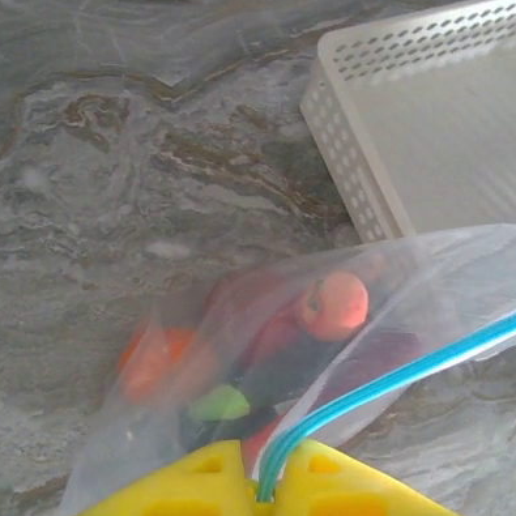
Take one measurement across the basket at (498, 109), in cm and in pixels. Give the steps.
Real size ≈ 18.6 cm
Opposite edges: (477, 0), (491, 222)
Size in the image = √((491 − 477)² + (222 − 0)²) = 222 px
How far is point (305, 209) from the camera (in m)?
0.425
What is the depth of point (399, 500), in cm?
6.8
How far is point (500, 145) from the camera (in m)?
0.487
